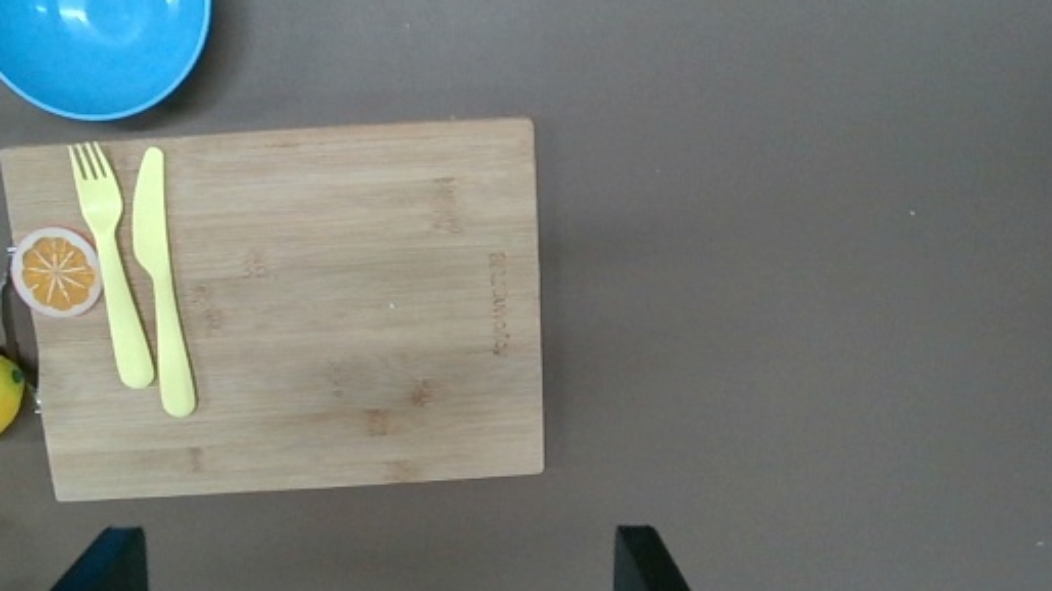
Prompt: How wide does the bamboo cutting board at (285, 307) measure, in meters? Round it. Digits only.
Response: 0.32

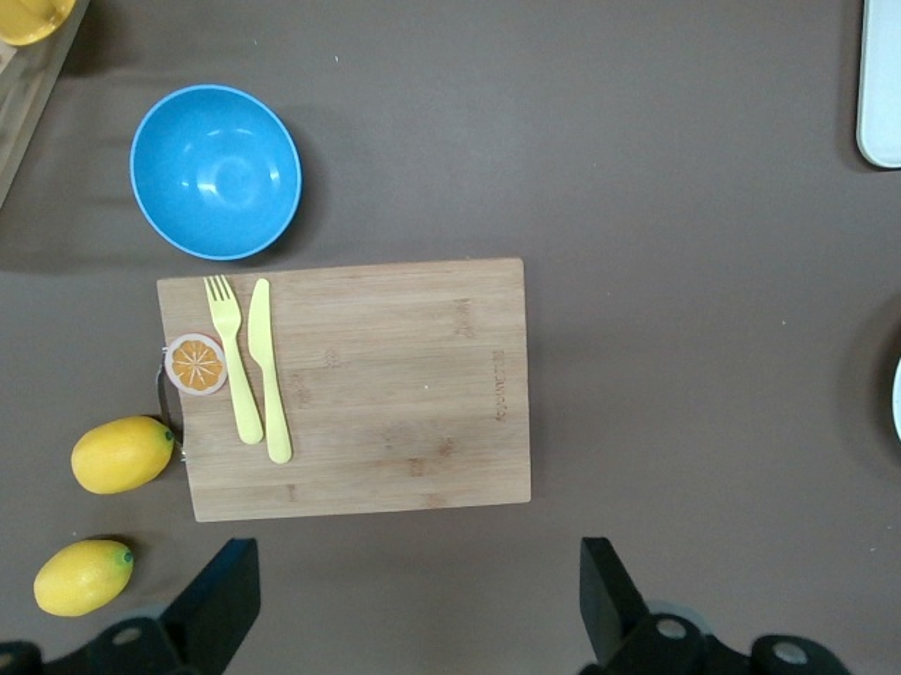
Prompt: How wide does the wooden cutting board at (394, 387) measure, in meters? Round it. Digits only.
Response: 0.32

